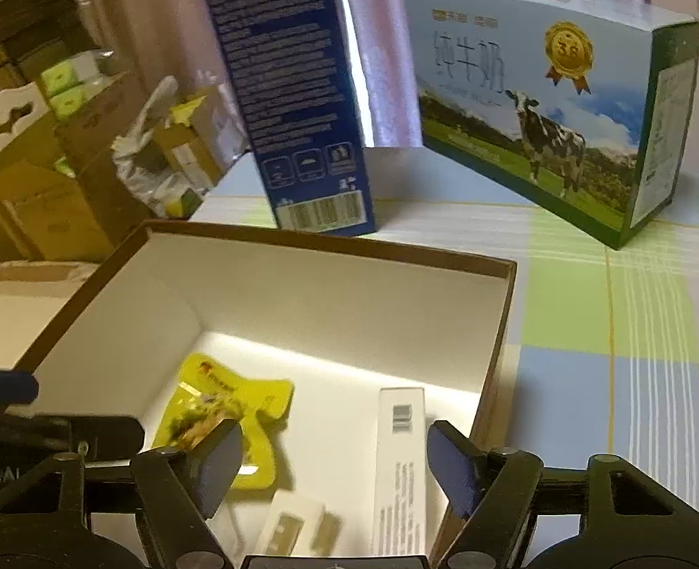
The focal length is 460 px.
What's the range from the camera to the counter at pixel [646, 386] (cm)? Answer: ~26.9 cm
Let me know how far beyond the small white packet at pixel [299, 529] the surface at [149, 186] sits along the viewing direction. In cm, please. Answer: ~70.6 cm
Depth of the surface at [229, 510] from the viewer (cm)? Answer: ~25.8 cm
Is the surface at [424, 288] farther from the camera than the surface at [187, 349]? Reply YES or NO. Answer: NO
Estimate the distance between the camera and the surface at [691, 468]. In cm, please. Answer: ~21.9 cm
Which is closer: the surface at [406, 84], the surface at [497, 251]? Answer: The surface at [497, 251]
